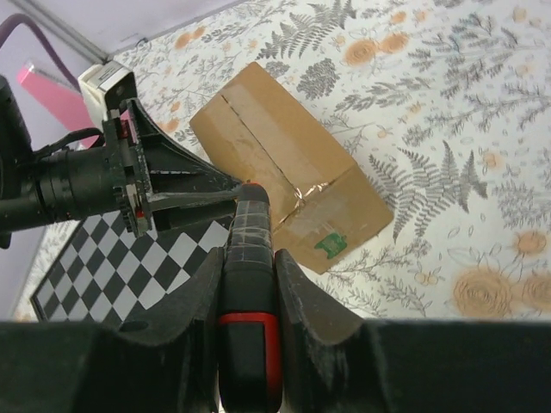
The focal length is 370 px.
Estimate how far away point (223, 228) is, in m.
0.449
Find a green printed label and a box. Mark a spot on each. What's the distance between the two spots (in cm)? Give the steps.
Green printed label: pixel (333, 244), depth ≈ 34.3 cm
Box: pixel (268, 144), depth ≈ 31.6 cm
Difference in the image plane ≈ 10.7 cm
Depth difference = 34.3 - 31.6 = 2.7 cm
Total distance = √(difference in the image plane² + depth difference²) = √(10.7² + 2.7²) = 11.0 cm
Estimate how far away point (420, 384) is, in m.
0.031
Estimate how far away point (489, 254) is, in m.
0.307
